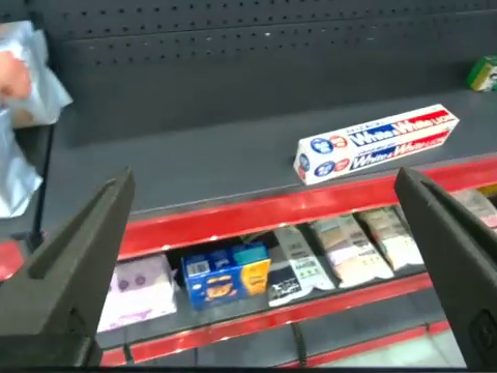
1. the toothpaste box seen at (349,149), width
51 mm.
2. Give the depth of the toothpaste box seen at (349,149) relative to the camera.
383 mm.
